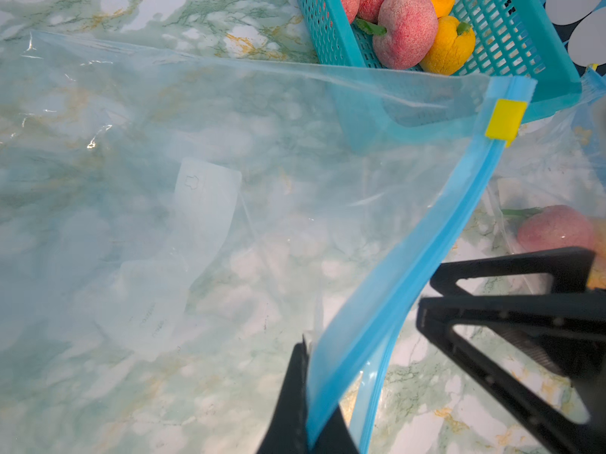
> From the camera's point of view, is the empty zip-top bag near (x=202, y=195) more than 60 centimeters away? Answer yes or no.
No
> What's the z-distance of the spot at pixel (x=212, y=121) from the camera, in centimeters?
26.9 centimeters
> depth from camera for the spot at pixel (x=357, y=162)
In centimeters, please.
30.1 centimeters
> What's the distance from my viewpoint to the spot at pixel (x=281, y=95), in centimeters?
29.4 centimeters
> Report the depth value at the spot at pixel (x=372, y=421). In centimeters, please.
24.2 centimeters
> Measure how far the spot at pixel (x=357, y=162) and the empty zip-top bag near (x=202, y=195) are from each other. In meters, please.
0.177 meters
